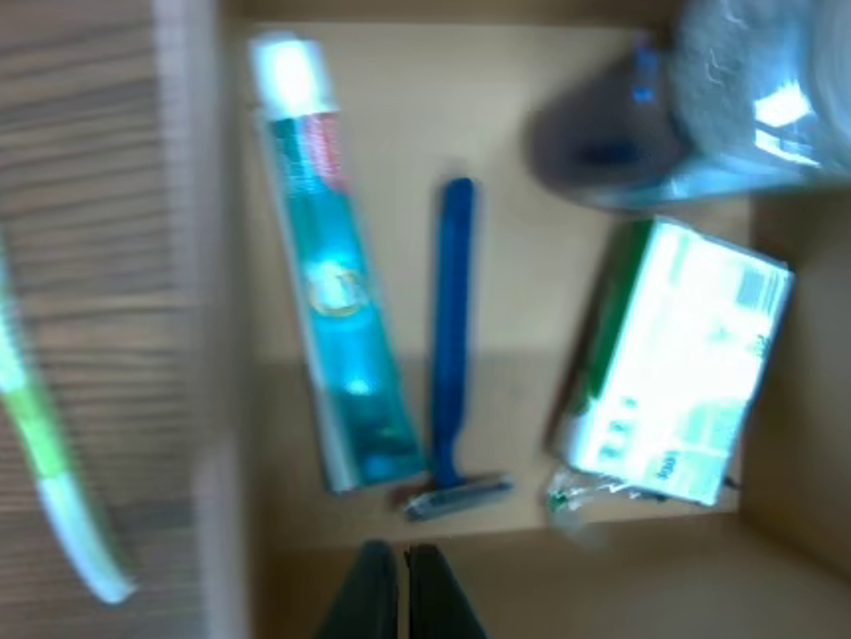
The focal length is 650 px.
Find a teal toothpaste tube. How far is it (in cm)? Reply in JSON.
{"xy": [335, 309], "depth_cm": 20.4}
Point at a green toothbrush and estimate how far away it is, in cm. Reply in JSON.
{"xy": [6, 388], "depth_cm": 20.9}
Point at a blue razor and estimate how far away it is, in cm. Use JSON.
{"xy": [452, 331], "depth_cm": 22.5}
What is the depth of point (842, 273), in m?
0.196
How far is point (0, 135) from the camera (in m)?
0.200
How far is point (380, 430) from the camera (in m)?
0.218
